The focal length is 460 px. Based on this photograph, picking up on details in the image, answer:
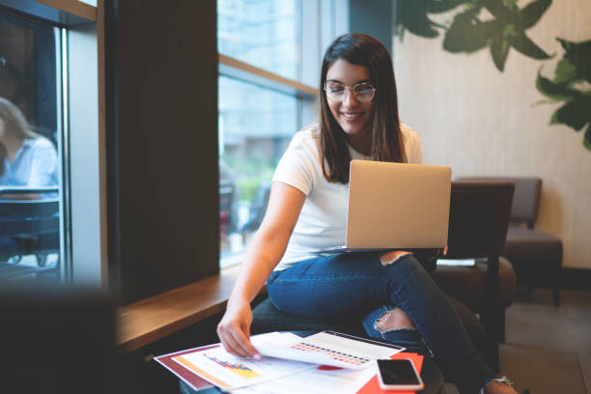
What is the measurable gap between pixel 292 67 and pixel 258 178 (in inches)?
40.8

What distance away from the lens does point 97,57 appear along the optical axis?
1608 mm

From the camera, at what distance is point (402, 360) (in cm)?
92

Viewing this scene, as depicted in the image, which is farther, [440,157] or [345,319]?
[440,157]

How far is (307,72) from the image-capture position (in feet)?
12.7

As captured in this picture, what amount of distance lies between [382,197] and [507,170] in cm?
313

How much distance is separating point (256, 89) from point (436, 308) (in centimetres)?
227

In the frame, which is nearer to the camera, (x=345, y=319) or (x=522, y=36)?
(x=345, y=319)

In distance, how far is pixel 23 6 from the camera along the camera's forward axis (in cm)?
148

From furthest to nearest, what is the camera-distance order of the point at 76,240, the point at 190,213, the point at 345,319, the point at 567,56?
1. the point at 567,56
2. the point at 190,213
3. the point at 76,240
4. the point at 345,319

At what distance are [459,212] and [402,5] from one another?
9.21ft

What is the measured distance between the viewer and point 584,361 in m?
2.24

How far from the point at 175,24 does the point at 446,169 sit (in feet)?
4.27

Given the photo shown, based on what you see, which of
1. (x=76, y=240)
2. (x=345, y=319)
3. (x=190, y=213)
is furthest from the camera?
(x=190, y=213)

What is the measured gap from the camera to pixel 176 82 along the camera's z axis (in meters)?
1.96

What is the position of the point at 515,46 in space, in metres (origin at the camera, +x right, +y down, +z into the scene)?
(1.82, -1.25, 3.85)

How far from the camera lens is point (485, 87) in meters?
3.97

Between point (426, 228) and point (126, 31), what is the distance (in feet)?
4.13

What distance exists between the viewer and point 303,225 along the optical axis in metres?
1.57

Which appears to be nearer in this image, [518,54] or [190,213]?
[190,213]

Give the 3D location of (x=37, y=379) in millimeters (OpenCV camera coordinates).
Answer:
(-208, 147, 373)

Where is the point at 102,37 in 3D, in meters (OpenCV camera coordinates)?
(-0.68, -0.56, 1.63)

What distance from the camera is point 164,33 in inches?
74.4
